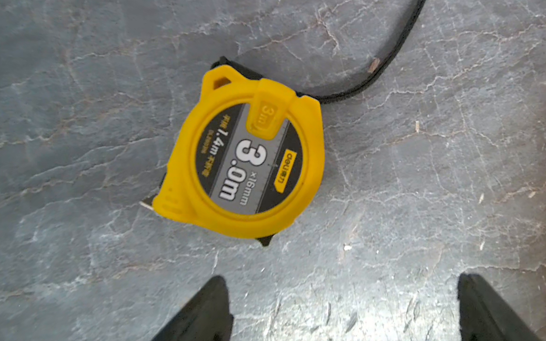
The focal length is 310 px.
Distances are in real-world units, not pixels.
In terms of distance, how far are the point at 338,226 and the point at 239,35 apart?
10.2cm

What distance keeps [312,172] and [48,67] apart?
4.87 inches

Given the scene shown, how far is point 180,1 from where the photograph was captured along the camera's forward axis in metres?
0.15

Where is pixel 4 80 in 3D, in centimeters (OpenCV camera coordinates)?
(-11.1, -3.8, 15.6)

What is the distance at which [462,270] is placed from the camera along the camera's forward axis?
162 millimetres

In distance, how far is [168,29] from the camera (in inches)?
5.98

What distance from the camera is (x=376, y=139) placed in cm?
15.5

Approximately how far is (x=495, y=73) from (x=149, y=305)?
207mm

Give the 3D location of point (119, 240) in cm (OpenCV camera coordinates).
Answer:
(-6.5, 2.7, 16.3)

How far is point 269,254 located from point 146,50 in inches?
4.21

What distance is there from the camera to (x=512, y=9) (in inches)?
5.68

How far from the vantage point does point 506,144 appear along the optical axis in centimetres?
15.3

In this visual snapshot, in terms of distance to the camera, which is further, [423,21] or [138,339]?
[138,339]

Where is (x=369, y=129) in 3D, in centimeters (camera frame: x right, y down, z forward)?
(5.1, -2.0, 15.4)

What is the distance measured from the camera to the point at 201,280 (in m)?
0.17

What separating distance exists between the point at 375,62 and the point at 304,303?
120 millimetres

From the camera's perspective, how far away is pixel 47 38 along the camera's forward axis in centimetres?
15.4

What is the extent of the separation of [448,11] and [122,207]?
18.6cm

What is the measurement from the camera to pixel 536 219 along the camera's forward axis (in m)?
0.16
